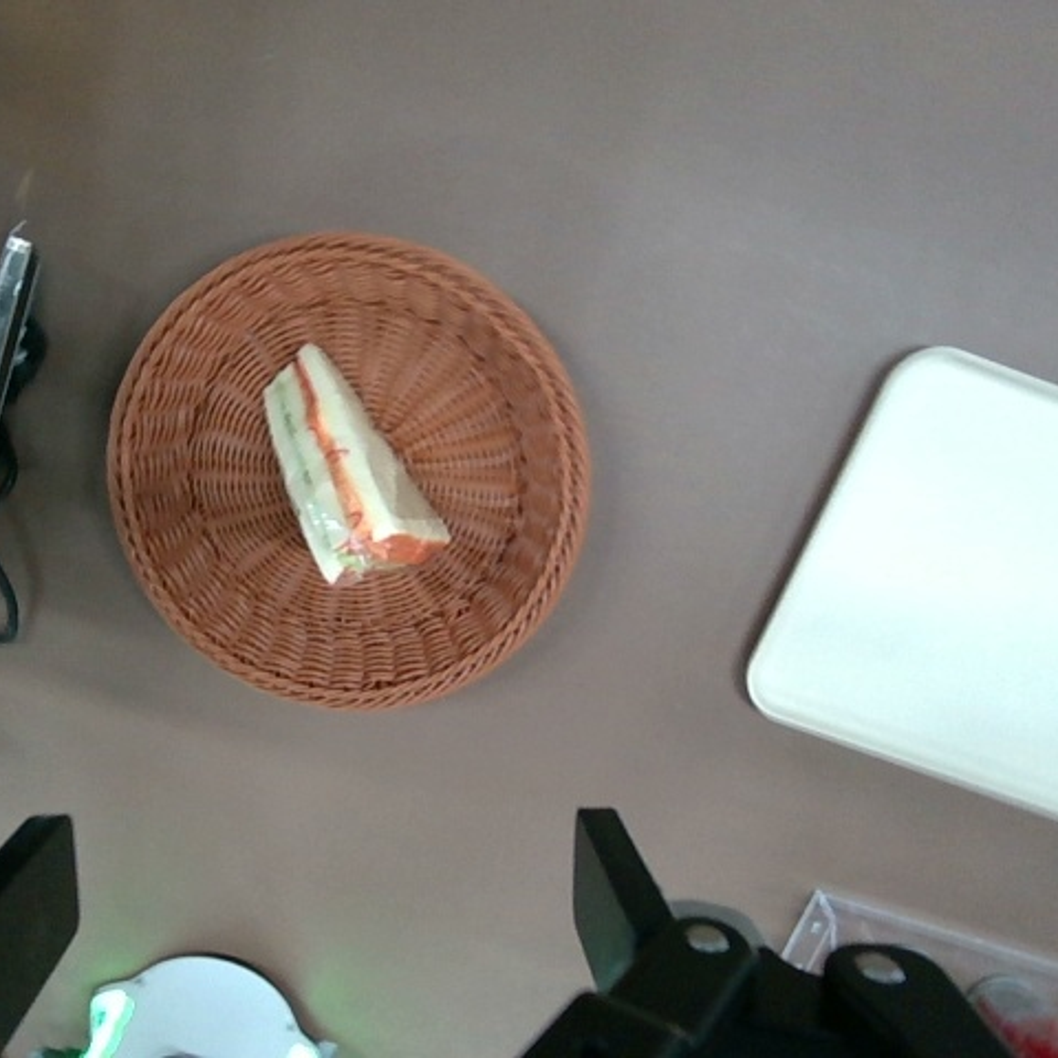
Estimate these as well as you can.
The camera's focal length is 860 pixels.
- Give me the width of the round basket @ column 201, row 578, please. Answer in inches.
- approximately 11.5 inches
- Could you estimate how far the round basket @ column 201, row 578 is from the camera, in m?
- approximately 0.566 meters
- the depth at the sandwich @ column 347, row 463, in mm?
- approximately 468 millimeters
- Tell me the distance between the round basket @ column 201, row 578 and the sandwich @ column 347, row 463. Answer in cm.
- approximately 15.9 centimeters
